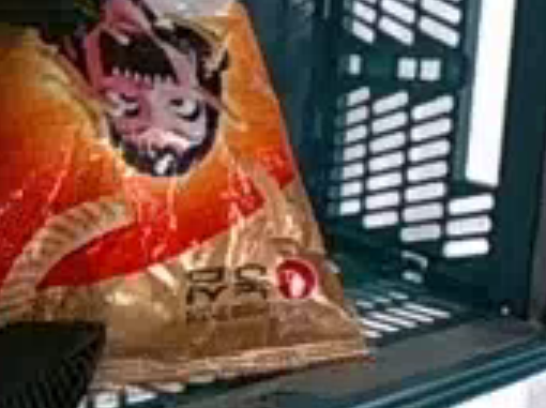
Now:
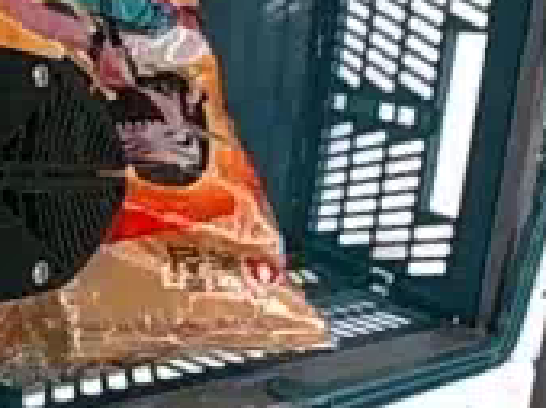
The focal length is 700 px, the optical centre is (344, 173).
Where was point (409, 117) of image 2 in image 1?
[433, 70]
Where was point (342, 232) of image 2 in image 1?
[366, 214]
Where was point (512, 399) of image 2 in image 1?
out of view
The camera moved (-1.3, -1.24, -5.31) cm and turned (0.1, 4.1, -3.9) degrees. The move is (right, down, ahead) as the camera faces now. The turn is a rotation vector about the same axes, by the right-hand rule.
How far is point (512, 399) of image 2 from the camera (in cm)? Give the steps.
Same point in image 1: out of view, so can't triangulate
Estimated depth ~ 212.9 cm
